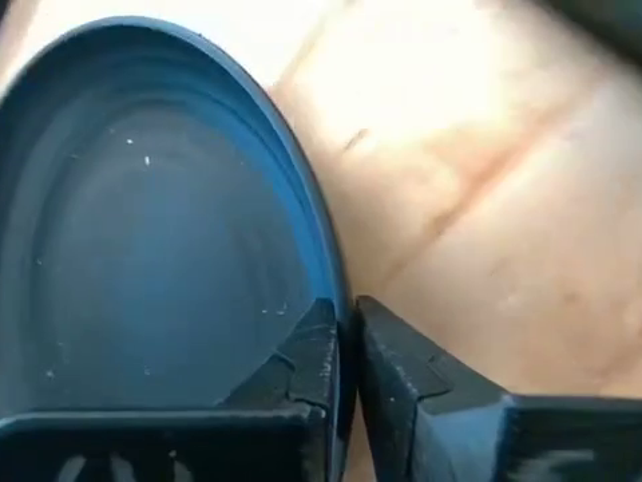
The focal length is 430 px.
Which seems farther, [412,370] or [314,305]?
[314,305]

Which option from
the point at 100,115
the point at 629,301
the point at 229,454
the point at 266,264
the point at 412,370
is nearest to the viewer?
the point at 229,454

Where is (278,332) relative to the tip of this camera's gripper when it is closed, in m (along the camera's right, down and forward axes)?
(-0.019, 0.008, 0.019)

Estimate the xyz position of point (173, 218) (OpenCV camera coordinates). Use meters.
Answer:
(-0.051, -0.008, 0.149)

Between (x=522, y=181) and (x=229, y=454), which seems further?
(x=522, y=181)

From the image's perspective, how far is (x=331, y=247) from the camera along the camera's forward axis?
0.100 m

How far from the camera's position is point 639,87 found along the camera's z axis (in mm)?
92

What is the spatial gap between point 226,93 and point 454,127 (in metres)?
0.067

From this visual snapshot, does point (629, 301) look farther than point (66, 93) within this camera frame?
No

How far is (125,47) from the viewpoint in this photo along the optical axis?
14.3 centimetres

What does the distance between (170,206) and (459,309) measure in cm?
10.0

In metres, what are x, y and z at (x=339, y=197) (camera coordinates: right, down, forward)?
(0.005, -0.013, 0.126)

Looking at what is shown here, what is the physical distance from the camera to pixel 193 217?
144mm

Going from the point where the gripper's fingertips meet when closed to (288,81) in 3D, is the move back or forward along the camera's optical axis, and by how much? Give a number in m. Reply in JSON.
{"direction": "forward", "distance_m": 0.024}

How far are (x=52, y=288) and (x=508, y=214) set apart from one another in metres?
0.177

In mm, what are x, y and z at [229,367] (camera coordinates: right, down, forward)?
(-29, 41, 137)

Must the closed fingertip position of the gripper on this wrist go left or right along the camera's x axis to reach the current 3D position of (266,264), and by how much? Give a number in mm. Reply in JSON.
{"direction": "left", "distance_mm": 22}

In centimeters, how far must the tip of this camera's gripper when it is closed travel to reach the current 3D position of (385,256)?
2.1

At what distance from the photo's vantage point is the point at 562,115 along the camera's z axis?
10.0 centimetres

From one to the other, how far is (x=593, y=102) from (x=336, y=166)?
2.49 inches

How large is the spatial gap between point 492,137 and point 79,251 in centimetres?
15.7

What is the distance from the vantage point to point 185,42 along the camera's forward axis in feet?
0.425

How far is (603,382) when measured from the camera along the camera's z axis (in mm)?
96

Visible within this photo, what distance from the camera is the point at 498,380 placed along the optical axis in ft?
0.350

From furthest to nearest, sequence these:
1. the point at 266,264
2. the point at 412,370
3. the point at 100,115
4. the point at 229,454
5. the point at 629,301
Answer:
1. the point at 100,115
2. the point at 266,264
3. the point at 629,301
4. the point at 412,370
5. the point at 229,454

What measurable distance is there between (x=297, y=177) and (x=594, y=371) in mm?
81

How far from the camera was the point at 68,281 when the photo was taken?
6.86 inches
